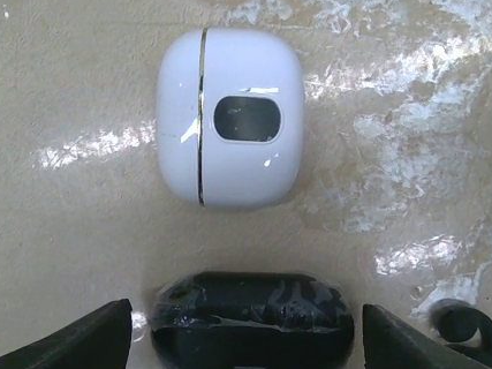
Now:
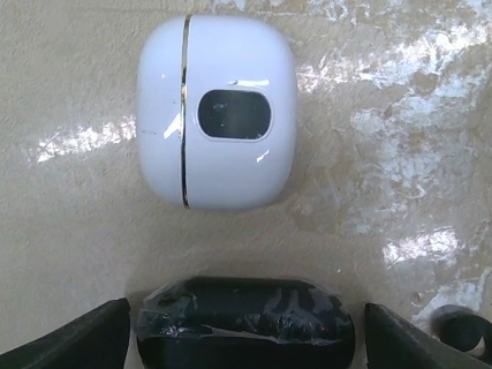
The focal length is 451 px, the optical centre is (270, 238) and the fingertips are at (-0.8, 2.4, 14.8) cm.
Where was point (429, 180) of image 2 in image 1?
[427, 181]
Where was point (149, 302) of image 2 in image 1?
[161, 295]
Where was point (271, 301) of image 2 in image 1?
[275, 292]
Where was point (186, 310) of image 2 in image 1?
[195, 302]
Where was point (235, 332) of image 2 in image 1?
[242, 321]
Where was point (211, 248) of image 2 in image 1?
[223, 245]
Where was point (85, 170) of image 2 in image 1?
[106, 171]
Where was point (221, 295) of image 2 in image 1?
[229, 288]
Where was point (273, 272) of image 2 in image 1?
[279, 267]
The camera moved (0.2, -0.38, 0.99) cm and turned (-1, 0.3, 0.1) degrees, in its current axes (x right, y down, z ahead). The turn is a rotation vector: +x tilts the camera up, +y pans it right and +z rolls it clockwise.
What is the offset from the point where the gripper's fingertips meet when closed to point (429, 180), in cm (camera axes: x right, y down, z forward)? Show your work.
In image 1: (427, 181)
Lens distortion: small
With the camera's turn undone = (427, 181) rotated by (1, -0.3, -0.1) degrees = (425, 173)
Shift in y = 173 - 180 = -7 px, too small to triangulate
Depth by eye ≈ 14.3 cm
Right of the camera = (x - centre x) * depth / focal length = (429 - 270) * 14.3 / 451 = 5.0 cm
Down from the camera = (y - centre y) * depth / focal length = (180 - 238) * 14.3 / 451 = -1.8 cm
From the fingertips = (right, down, depth) - fingertips = (5.0, -1.8, 14.3) - (-0.8, 2.4, 14.8) = (5.8, -4.2, -0.5) cm
Would the fingertips close on that exact spot? no
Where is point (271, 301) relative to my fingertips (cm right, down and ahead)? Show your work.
In image 1: (275, 292)
Lens distortion: small
With the camera's turn undone = (275, 292) rotated by (1, -0.3, -0.1) degrees = (273, 284)
Shift in y = 284 - 301 = -17 px
Pixels from centre = 284 - 238 = 46 px
Depth = (focal length * move down - pixels from centre * move ahead) / shift = (451 * (-0.38) - 46 * 0.99) / (-17) = (-171.38 - 45.54) / (-17) = -216.92 / (-17) = 12.8 cm
Right of the camera = (x - centre x) * depth / focal length = (271 - 270) * 12.8 / 451 = 0.0 cm
Down from the camera = (y - centre y) * depth / focal length = (301 - 238) * 12.8 / 451 = 1.8 cm
From the fingertips = (right, down, depth) - fingertips = (0.0, 1.8, 12.8) - (-0.8, 2.4, 14.8) = (0.8, -0.6, -2.0) cm
Would the fingertips close on that exact spot? no
